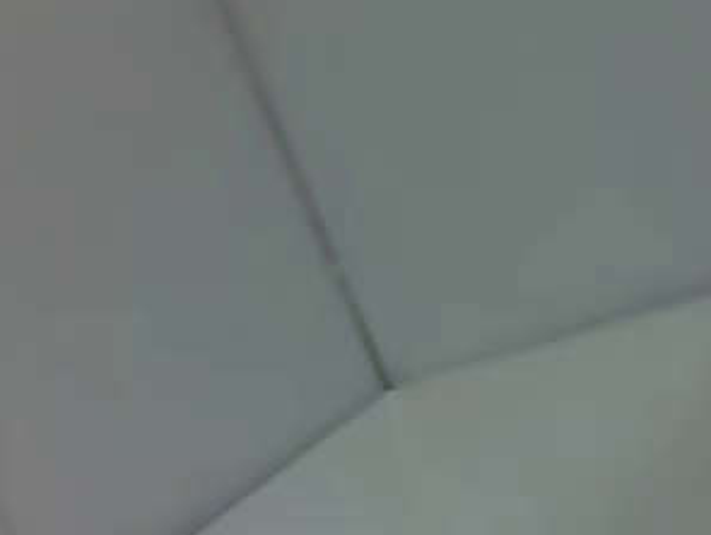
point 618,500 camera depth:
74.2 cm
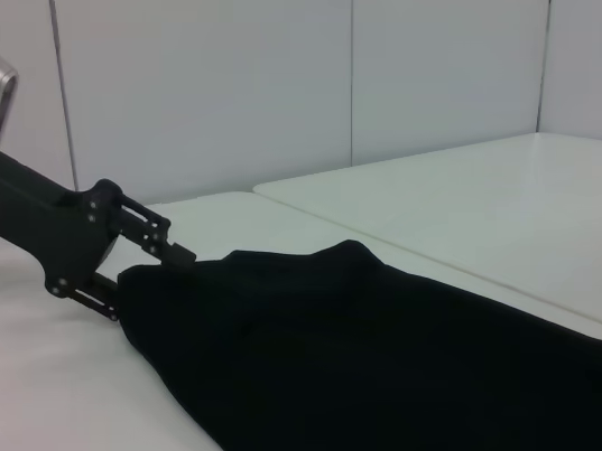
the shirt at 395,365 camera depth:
41.4 cm
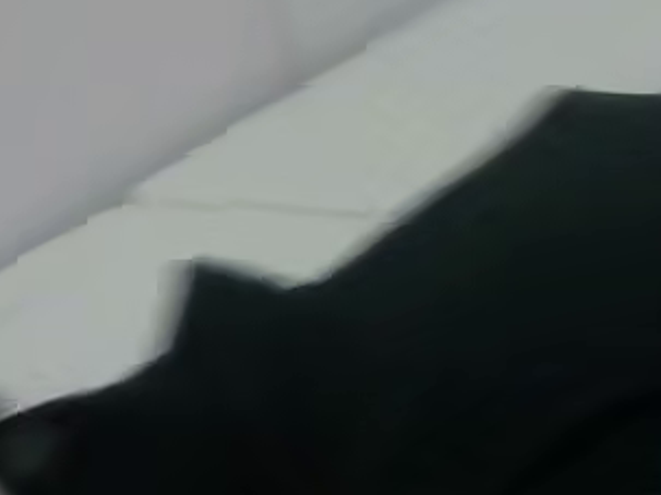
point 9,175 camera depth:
90.9 cm
